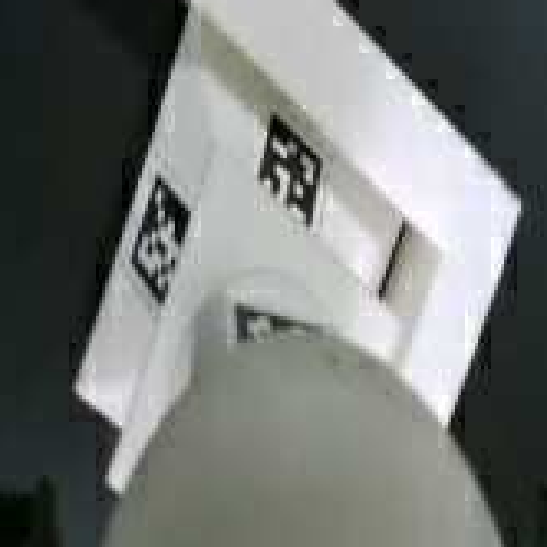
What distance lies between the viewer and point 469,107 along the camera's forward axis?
0.638ft

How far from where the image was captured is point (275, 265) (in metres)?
0.126

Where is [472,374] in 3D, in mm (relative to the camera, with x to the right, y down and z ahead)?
(78, 22, 208)

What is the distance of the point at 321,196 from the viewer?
173 mm

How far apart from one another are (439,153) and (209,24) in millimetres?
77

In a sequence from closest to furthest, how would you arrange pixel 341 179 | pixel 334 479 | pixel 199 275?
pixel 334 479
pixel 199 275
pixel 341 179

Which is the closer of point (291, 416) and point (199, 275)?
point (291, 416)

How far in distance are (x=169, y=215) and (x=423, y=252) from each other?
0.274 feet

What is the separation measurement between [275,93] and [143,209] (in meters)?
0.049

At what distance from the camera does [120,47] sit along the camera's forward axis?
0.175 meters

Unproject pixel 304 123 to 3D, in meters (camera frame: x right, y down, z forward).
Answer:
(0.010, -0.028, 0.174)

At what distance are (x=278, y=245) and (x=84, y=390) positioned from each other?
8.9 centimetres

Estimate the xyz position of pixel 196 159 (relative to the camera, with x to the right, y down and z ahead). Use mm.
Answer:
(-25, -20, 164)

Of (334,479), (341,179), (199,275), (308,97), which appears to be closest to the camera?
(334,479)

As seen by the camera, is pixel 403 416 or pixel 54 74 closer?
pixel 403 416

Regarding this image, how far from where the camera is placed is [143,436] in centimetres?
12.8

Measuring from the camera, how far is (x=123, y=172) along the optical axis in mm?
180

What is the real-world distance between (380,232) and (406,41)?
0.137 feet

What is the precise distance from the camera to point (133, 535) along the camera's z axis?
0.209 ft

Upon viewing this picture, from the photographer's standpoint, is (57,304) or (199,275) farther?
(57,304)

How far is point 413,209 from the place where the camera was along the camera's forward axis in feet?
0.543

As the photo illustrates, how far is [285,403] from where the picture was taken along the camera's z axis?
0.207ft

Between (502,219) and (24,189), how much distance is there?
15.9 cm
